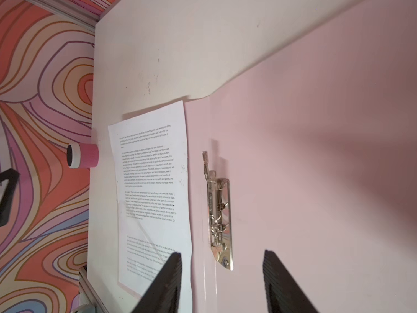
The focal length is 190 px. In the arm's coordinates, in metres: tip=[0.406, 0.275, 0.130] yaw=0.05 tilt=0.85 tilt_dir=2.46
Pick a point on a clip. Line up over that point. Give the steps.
Clip: pixel (219, 215)
Spot straight below the gripper: (292, 216)
Offset right in the image ≈ -0.092 m
Offset up in the image ≈ -0.011 m
Image right, in the arm's axes = (cos(yaw), sin(yaw)) = (cos(0.05), sin(0.05)) = (0.999, 0.050)
Image up, in the arm's axes = (-sin(yaw), cos(yaw)) = (-0.050, 0.999)
Move = offset right × image right + offset up × image up = -0.092 × (0.999, 0.050) + (-0.011) × (-0.050, 0.999) = (-0.091, -0.016) m
New position = tip + move = (0.406, 0.275) + (-0.091, -0.016) = (0.315, 0.259) m
Distance to move = √((-0.091)² + (-0.016)²) = 0.092 m
Lined up before the move (within 0.02 m)? 0.092 ≥ 0.02, so no
